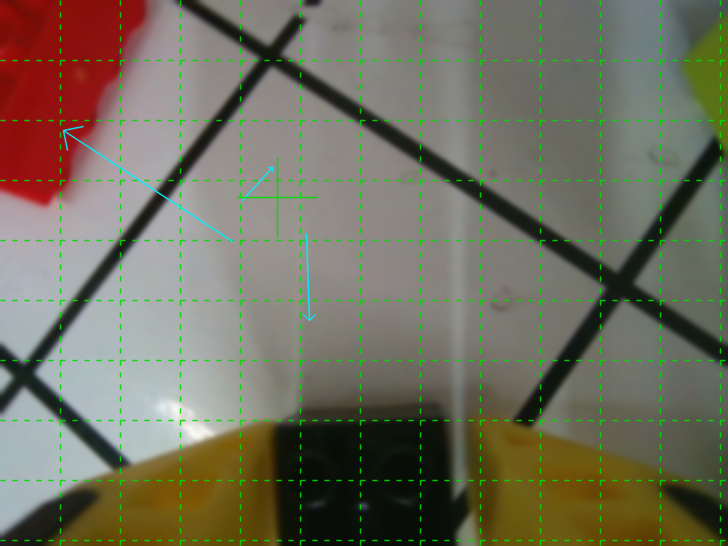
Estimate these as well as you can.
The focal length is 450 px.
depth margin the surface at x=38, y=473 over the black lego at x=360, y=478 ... 2.7 cm
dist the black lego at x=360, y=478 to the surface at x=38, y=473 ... 8.2 cm
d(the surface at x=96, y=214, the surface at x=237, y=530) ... 8.9 cm
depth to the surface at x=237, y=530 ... 6.0 cm
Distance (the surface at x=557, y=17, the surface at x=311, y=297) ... 8.8 cm
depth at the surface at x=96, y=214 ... 11.3 cm
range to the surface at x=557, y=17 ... 10.6 cm
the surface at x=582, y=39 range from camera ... 10.4 cm
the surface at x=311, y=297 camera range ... 10.4 cm
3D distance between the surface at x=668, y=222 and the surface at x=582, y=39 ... 4.7 cm
